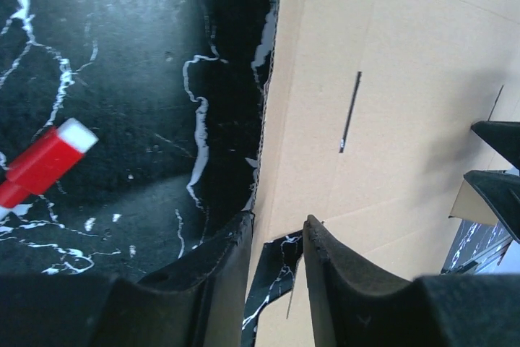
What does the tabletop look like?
Black with white marble-like veins
Compared with the jaws, is the red-and-white marker pen at pixel (34, 170) on the left or the right?
left
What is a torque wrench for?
It tightens bolts or nuts to a set amount of turning force.
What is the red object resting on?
A dark marbled surface
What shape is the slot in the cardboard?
It is a long, narrow slit.
